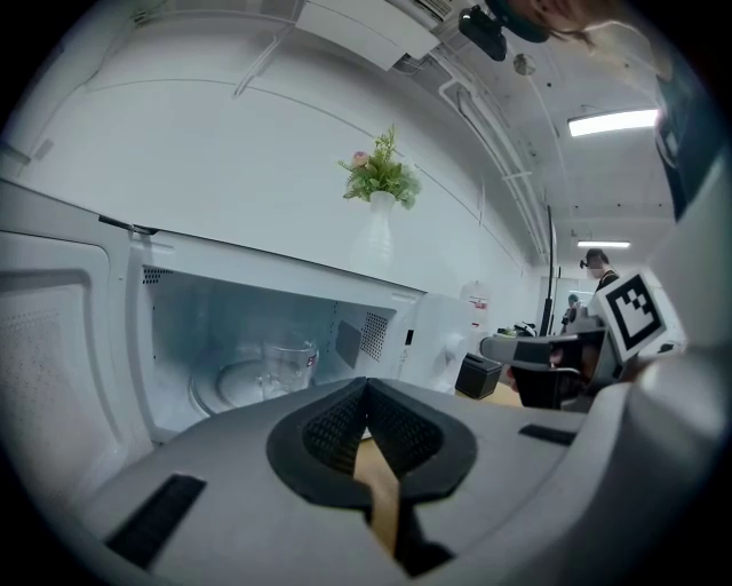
how far away is pixel [320, 420] from the camera in this shot
Round it. Write numbers in words.
six centimetres
Camera-to-pixel [491, 203] range? Round it. Write numbers in words.
two hundred seven centimetres
Can you tell how far pixel [264, 232] is from the camera? Round it. Write numbers in words.
seventy-nine centimetres
